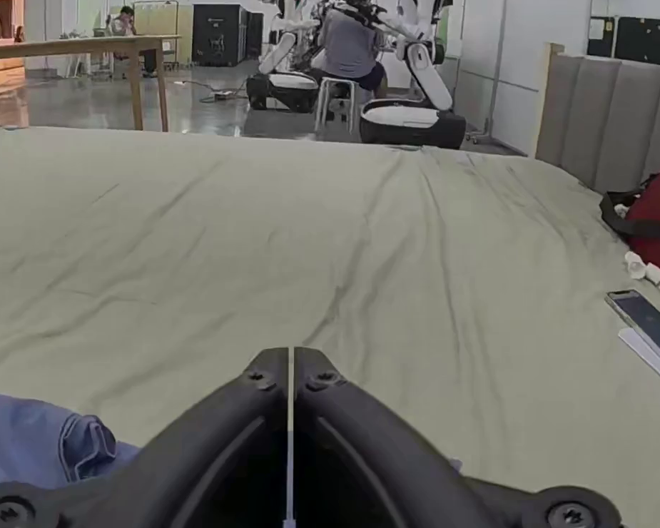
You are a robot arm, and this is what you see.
[request] Now determine: the spot at <527, 421> or the spot at <261, 115>, which is farther from the camera? Tell me briefly.
[reply] I think the spot at <261, 115>.
[request] closest to cam between the spot at <591, 266> and the spot at <77, 51>? Tell me briefly.
[reply] That would be the spot at <591, 266>.
[request] Roughly how far is the spot at <402, 406> from the spot at <557, 364> in the actual scene? Answer in cm. Tell me briefly.
[reply] Roughly 18.9 centimetres.
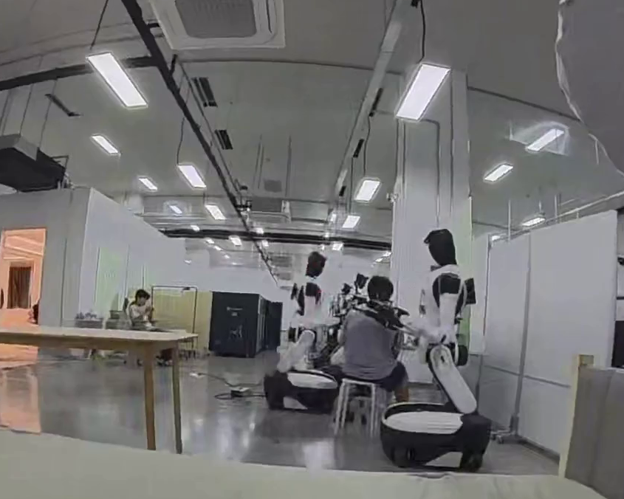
[request] Now determine: the spot at <376, 184> or the spot at <100, 66>, which is farther from the camera? Tell me briefly.
[reply] I think the spot at <376, 184>.
[request] closest to cam between the spot at <258, 162> and the spot at <609, 219>? Tell me briefly.
[reply] That would be the spot at <609, 219>.
[request] Roughly how far is the spot at <533, 356> from the spot at <258, 162> in the actual scene? Answer in cm. Tell me briefly.
[reply] Roughly 736.8 centimetres.
